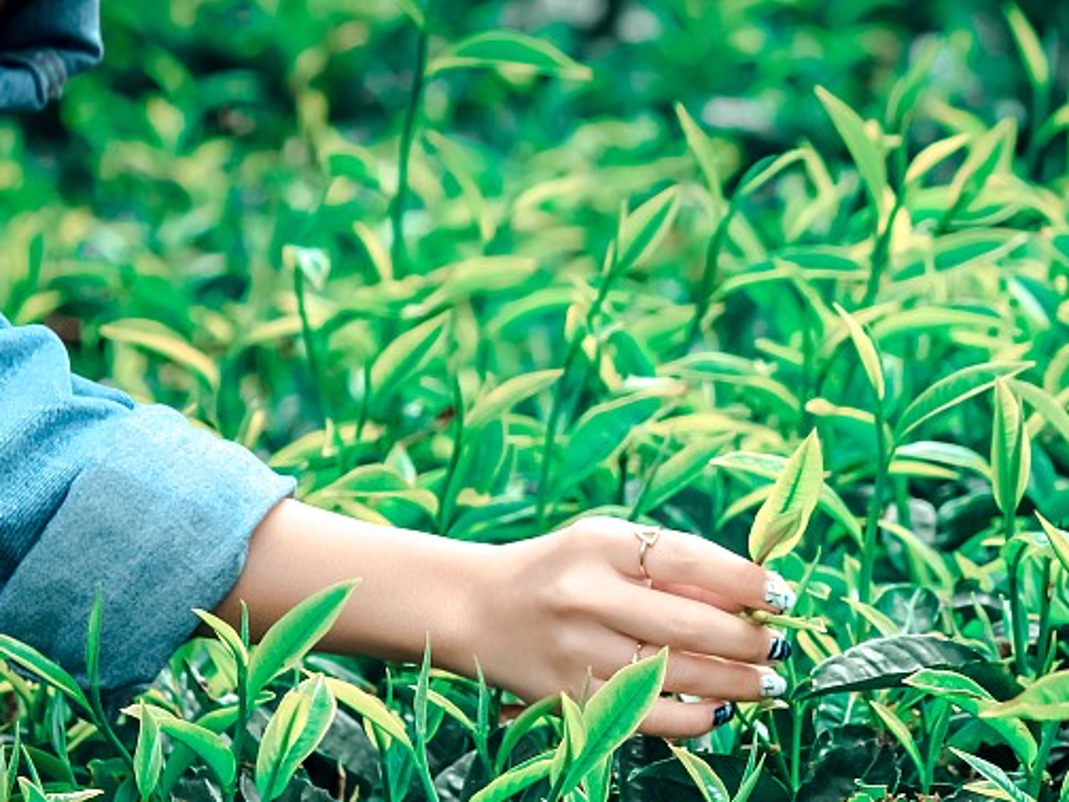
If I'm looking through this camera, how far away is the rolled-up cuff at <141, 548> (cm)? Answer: about 115.7 centimeters
